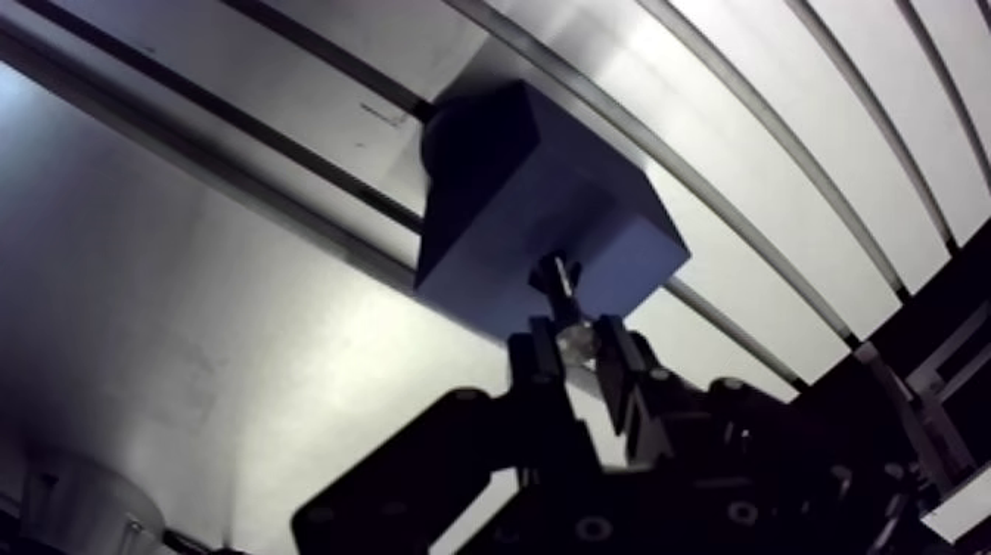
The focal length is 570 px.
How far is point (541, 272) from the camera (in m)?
0.198
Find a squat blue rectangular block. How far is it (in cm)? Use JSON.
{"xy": [531, 207], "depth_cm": 18.8}
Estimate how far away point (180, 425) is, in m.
0.352
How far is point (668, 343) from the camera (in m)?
0.319
